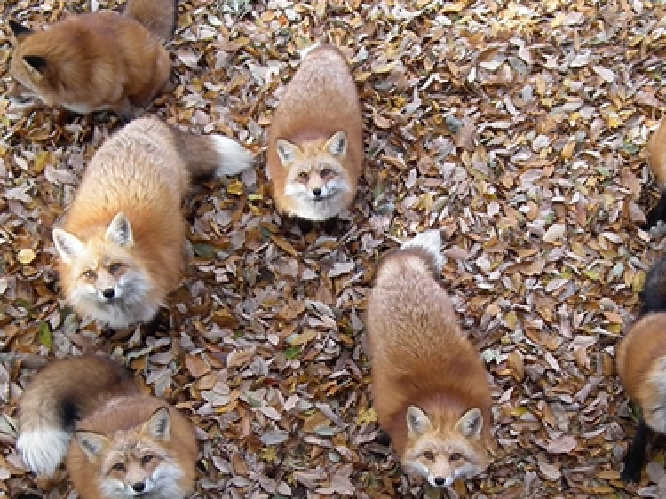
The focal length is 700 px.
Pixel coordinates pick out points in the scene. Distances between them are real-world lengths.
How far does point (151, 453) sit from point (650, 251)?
3.63 m

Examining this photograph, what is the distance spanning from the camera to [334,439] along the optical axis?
442 cm

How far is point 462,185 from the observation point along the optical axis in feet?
17.5

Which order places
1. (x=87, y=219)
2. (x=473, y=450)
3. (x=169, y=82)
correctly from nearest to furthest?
(x=473, y=450), (x=87, y=219), (x=169, y=82)

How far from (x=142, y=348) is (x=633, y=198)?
3.69 metres

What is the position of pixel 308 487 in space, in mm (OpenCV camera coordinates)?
(-147, 1445, 4274)

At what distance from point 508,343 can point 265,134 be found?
2.52 metres

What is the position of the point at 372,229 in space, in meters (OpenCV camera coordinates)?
(0.29, -0.14, 5.20)

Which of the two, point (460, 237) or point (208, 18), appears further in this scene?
point (208, 18)

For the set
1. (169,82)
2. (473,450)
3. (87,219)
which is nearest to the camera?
(473,450)

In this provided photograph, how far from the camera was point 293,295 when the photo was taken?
500 cm

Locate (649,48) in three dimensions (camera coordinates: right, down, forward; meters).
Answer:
(2.69, -1.71, 5.80)

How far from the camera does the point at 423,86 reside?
5.81m

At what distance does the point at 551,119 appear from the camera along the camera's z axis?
5574 millimetres

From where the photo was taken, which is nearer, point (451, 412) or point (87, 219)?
point (451, 412)

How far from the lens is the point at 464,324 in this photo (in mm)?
4810

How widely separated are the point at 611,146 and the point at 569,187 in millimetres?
534

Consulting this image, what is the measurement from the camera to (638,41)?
583 centimetres

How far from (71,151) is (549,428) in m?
4.03

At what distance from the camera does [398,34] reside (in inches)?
239

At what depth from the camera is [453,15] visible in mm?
6185

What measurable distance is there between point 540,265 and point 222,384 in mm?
2361

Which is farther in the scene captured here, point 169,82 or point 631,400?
point 169,82
